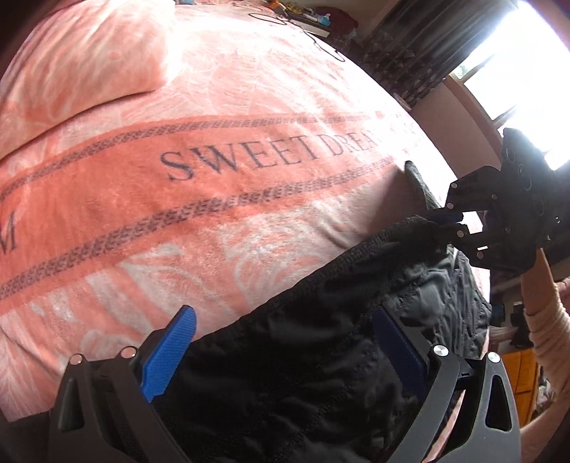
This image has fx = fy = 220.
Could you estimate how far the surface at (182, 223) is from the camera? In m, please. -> Roughly 0.162 m from the viewpoint.
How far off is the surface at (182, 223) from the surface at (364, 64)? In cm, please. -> 271.9 cm
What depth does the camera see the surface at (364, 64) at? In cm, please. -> The depth is 172.1 cm.
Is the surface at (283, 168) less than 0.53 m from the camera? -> Yes.
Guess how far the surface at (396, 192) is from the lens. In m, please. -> 0.326 m.
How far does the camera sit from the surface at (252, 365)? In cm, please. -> Approximately 13.2 cm.
